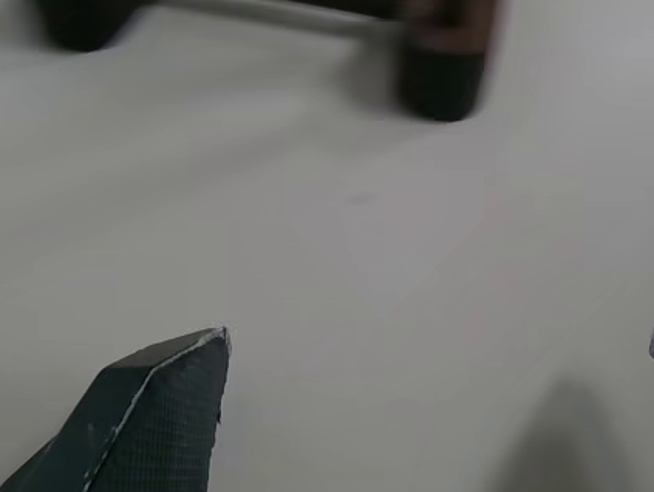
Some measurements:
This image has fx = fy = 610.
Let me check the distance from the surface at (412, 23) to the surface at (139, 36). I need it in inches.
Estimated: 3.1in.
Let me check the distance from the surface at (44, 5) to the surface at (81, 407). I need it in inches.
Estimated: 5.4in.
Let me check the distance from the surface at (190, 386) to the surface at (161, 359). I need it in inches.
Estimated: 0.4in.
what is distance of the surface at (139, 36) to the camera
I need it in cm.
It's 18.2cm away.
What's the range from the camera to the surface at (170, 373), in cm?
The surface at (170, 373) sits about 8.0cm away.
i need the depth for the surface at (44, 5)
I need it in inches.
It's roughly 6.7in from the lens.
